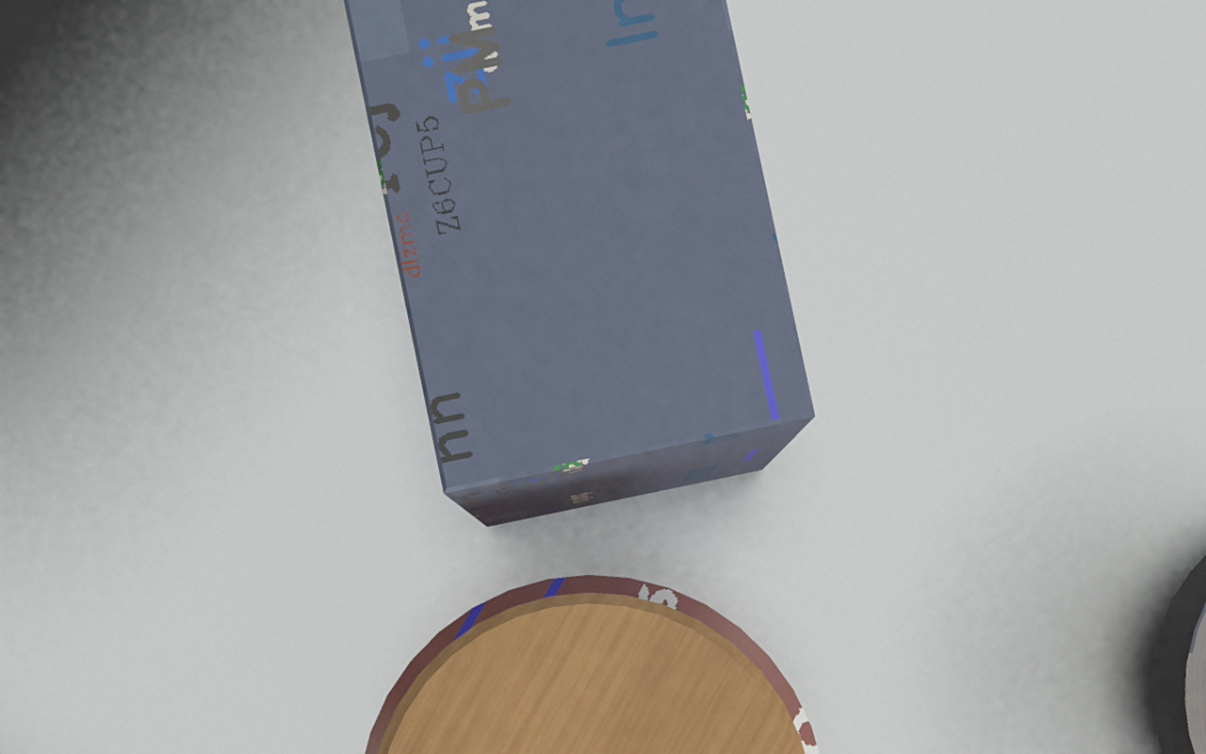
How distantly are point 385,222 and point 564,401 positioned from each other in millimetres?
189

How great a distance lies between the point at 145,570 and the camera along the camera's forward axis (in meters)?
0.663

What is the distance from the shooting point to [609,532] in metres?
0.663

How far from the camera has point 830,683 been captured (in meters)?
0.660

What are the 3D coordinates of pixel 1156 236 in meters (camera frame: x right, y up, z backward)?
(0.130, 0.033, -0.669)

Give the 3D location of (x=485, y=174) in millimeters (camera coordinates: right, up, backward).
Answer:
(-20, 35, -494)

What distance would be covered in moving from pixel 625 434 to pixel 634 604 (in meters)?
0.040

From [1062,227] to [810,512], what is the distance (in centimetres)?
8.9

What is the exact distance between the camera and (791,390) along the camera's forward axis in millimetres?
490

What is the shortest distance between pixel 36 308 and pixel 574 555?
13.9 cm

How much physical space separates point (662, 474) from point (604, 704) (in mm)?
84

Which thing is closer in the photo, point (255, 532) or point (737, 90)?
point (737, 90)

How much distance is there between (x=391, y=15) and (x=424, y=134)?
2.2 centimetres

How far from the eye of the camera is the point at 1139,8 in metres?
0.673

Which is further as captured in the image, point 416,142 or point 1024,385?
point 1024,385

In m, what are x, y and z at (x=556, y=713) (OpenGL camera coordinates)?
(-0.008, -0.060, -0.512)

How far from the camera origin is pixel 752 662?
529 millimetres

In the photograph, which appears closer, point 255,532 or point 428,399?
point 428,399

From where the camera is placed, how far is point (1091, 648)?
660mm

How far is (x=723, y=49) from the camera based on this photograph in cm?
49.5

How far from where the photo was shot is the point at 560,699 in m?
0.512
